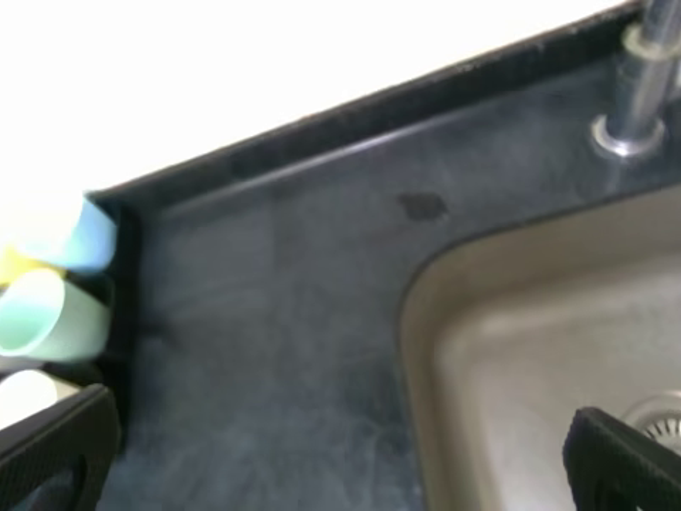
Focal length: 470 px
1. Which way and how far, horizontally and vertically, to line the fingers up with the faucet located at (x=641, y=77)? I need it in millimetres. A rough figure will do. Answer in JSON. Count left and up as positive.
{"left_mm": -201, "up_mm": 34}
